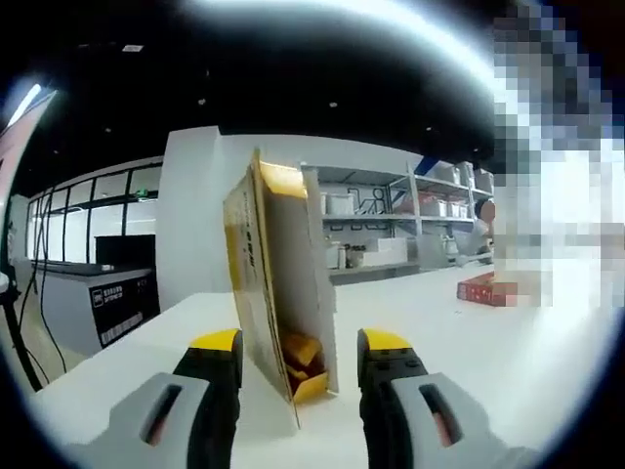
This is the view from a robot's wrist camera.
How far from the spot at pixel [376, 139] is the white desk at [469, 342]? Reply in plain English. The distance is about 3.14 meters.
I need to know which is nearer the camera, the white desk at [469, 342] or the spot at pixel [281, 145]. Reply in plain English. The white desk at [469, 342] is nearer.
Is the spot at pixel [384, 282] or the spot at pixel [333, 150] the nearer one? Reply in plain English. The spot at pixel [384, 282] is in front.
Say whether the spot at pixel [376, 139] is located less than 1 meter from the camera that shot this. no
